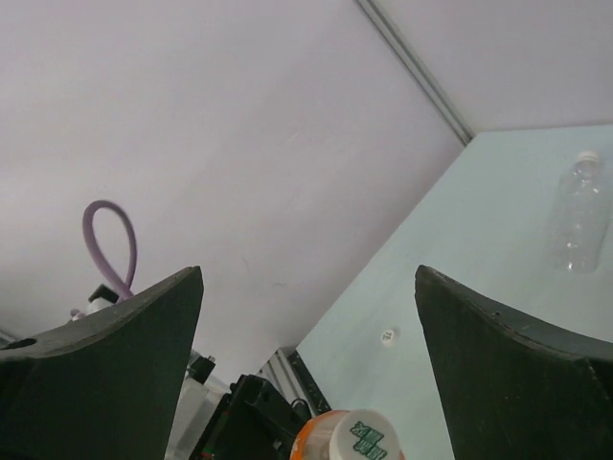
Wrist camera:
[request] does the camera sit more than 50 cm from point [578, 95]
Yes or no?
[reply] yes
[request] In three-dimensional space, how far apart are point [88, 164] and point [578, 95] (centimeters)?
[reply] Somewhere around 92 cm.
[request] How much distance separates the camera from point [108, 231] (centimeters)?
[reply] Close to 77 cm.
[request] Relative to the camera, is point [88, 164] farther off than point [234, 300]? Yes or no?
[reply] no
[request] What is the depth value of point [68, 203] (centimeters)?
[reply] 74 cm.
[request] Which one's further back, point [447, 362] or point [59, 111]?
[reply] My answer is point [59, 111].
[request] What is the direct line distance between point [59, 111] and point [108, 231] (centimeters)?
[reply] Estimated: 24 cm.
